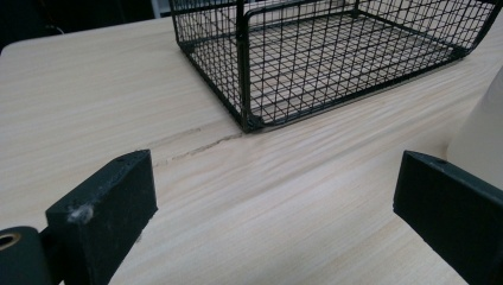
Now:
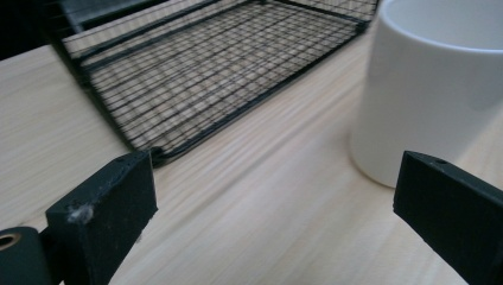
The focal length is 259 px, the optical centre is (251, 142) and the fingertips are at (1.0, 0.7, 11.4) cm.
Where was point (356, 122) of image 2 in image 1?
[457, 137]
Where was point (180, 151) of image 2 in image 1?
[279, 123]
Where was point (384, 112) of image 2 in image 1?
out of view
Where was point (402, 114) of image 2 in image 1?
out of view
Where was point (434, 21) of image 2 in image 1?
out of view
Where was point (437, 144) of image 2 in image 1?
out of view
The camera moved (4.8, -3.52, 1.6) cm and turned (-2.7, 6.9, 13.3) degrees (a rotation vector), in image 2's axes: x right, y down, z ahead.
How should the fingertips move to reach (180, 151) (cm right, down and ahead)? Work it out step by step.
Same point in image 1: (279, 123)
Lens distortion: small
With the camera's turn undone = (279, 123) rotated by (2.7, -6.9, -13.3) degrees = (242, 109)
Parallax in x = 242 − 180 = 62 px
Pixels from centre = 242 − 251 = -9 px
Depth = (focal length × move right − pixels from centre × move ahead) / parallax = (259 × 4.8 − (-9) × 1.6) / 62 = (1243.2 − (-14.4)) / 62 = 1257.6 / 62 = 20.3 cm
Right of the camera = (x − centre x) × depth / focal length = (180 − 251) × 20.3 / 259 = -5.6 cm
Down from the camera = (y − centre y) × depth / focal length = (151 − 142) × 20.3 / 259 = 0.7 cm
From the fingertips = (right, down, depth) − fingertips = (-5.6, 0.7, 20.3) − (1.0, 0.7, 11.4) = (-6.6, 0.0, 8.9) cm
Between the fingers? no
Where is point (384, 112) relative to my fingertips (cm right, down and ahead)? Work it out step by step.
Same point in image 1: out of view, so can't triangulate
Depth by eye ≈ 13.7 cm
Right of the camera = (x − centre x) × depth / focal length = (384 − 251) × 13.7 / 259 = 7.0 cm
Down from the camera = (y − centre y) × depth / focal length = (112 − 142) × 13.7 / 259 = -1.6 cm
From the fingertips = (right, down, depth) − fingertips = (7.0, -1.6, 13.7) − (1.0, 0.7, 11.4) = (6.0, -2.3, 2.3) cm
Between the fingers? no
